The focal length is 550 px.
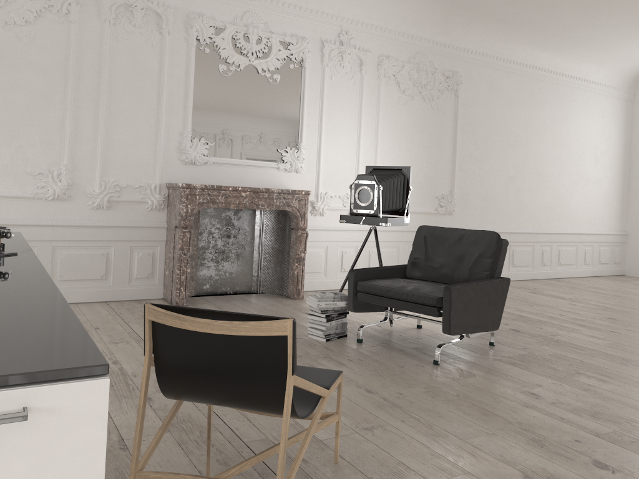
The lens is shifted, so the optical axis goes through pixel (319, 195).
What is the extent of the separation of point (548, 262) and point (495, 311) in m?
5.42

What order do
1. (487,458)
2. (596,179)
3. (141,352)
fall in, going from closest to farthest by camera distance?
(487,458) → (141,352) → (596,179)

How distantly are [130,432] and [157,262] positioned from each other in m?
3.35

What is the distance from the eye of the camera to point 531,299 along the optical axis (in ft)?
23.2

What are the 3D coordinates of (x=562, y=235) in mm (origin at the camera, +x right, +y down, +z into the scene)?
(4133, 681, 9380)

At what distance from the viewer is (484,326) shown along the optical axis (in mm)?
4269

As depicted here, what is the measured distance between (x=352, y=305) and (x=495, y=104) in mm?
5189

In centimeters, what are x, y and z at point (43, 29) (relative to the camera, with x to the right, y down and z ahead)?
(-263, -159, 525)

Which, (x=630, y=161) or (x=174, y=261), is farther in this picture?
(x=630, y=161)

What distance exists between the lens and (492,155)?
27.8 feet

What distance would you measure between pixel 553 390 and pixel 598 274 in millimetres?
7290

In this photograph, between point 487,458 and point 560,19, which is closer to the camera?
point 487,458

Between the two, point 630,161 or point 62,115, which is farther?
point 630,161

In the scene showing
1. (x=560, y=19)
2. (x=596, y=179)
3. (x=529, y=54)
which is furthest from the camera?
(x=596, y=179)

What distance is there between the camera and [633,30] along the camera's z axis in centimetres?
798

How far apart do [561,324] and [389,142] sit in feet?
10.2

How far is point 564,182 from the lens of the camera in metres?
9.41

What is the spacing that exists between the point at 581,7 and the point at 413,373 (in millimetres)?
5714

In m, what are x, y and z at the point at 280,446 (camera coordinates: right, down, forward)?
(-0.13, 0.81, 1.77)

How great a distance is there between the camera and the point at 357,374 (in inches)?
145

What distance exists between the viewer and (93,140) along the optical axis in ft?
18.1

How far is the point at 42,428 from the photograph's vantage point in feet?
2.73

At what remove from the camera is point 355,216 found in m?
5.23
